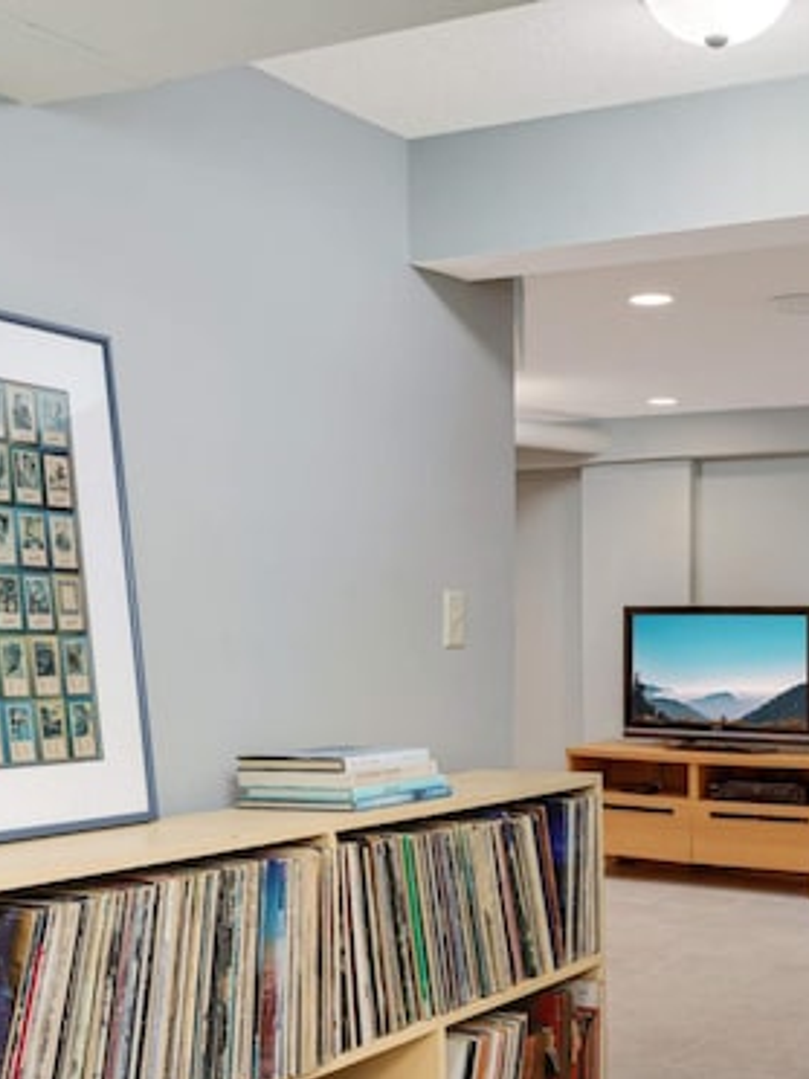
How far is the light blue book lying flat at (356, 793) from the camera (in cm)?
255.7
